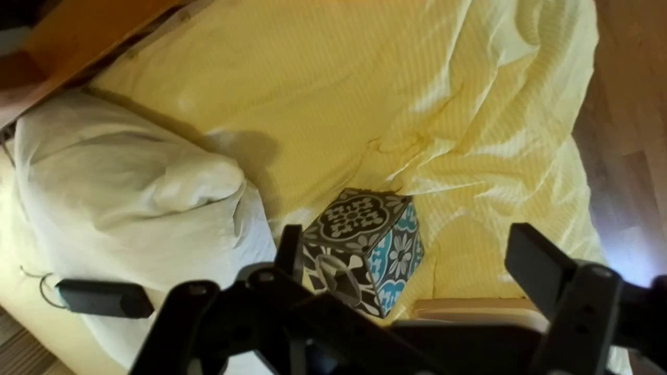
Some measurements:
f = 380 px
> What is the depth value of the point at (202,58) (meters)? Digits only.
0.527
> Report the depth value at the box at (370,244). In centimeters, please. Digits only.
44.9
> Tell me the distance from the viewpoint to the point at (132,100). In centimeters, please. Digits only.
59.5
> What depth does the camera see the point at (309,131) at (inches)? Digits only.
21.3
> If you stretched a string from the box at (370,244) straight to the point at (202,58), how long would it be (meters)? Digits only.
0.342
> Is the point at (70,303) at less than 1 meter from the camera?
yes
